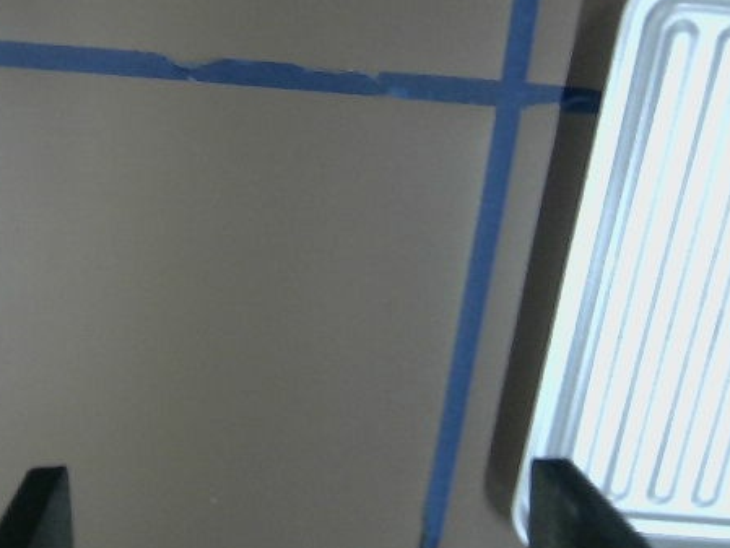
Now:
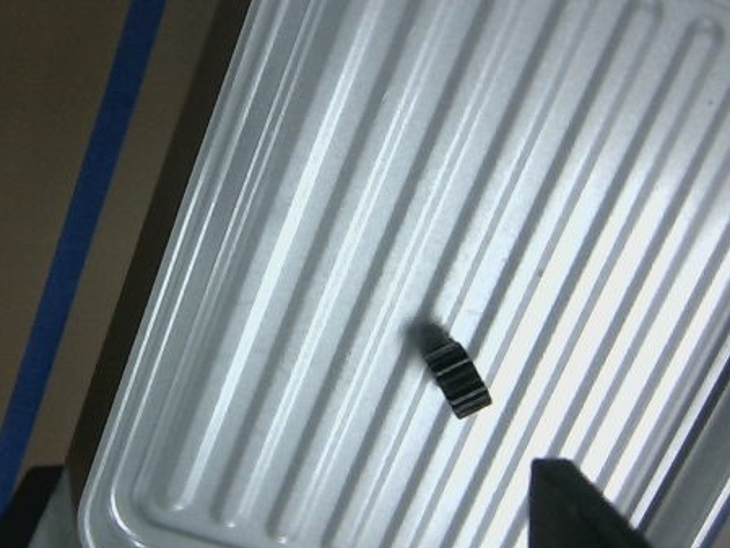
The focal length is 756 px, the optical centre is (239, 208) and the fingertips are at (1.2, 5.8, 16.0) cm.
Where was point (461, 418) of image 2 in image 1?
out of view
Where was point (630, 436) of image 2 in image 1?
out of view
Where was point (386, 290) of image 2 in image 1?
[715, 301]
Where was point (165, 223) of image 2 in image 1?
[545, 297]
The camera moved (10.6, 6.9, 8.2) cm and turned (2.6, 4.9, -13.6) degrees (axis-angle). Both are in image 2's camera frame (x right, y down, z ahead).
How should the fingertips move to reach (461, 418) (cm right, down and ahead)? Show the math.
In image 1: out of view, so can't triangulate
Depth ≈ 23.0 cm
Right of the camera = (x - centre x) · depth / focal length = (461 - 239) · 23.0 / 756 = 6.8 cm
Down from the camera = (y - centre y) · depth / focal length = (418 - 208) · 23.0 / 756 = 6.4 cm
Offset = (right, down, depth) - fingertips = (6.8, 6.4, 23.0) - (1.2, 5.8, 16.0) = (5.6, 0.6, 7.0) cm
Between the fingers? no
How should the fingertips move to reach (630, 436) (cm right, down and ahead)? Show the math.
In image 1: out of view, so can't triangulate
Depth ≈ 25.0 cm
Right of the camera = (x - centre x) · depth / focal length = (630 - 239) · 25.0 / 756 = 12.9 cm
Down from the camera = (y - centre y) · depth / focal length = (436 - 208) · 25.0 / 756 = 7.5 cm
Offset = (right, down, depth) - fingertips = (12.9, 7.5, 25.0) - (1.2, 5.8, 16.0) = (11.7, 1.7, 9.0) cm
Between the fingers? no
